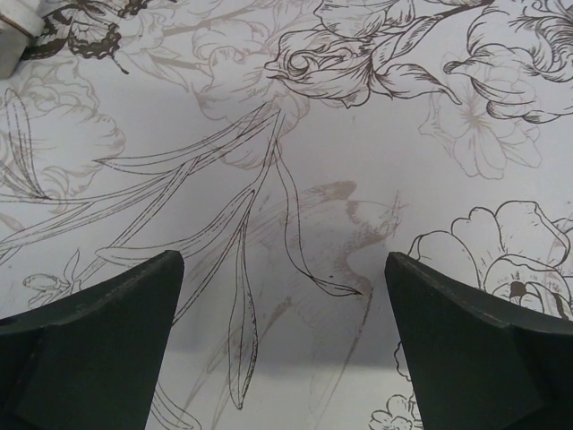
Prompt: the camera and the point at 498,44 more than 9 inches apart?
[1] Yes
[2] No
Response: 2

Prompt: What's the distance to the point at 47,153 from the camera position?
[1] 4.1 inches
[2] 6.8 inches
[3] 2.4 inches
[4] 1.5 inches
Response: 2

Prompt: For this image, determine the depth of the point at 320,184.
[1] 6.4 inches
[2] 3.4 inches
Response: 1

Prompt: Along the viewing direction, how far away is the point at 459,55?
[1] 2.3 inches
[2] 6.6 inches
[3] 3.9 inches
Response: 2

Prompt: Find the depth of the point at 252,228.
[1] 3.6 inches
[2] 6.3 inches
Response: 2

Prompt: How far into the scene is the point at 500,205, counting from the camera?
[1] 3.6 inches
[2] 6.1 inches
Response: 2

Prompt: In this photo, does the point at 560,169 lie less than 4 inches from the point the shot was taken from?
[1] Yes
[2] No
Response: 2

